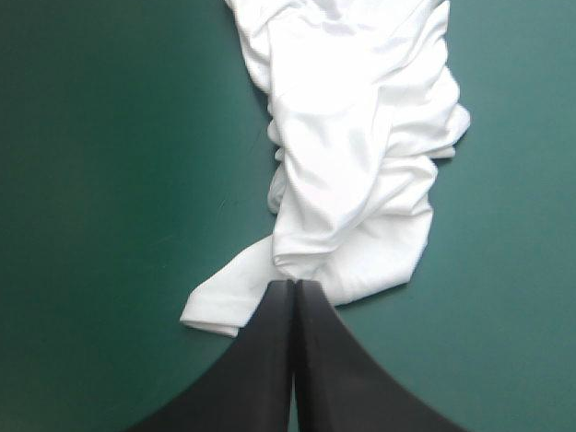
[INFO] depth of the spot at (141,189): 43.4 cm.
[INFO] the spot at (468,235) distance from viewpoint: 39.4 cm.
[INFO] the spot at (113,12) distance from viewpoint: 55.5 cm.
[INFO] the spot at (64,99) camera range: 49.3 cm.
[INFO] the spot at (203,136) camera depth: 45.9 cm.
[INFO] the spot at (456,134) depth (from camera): 43.3 cm.
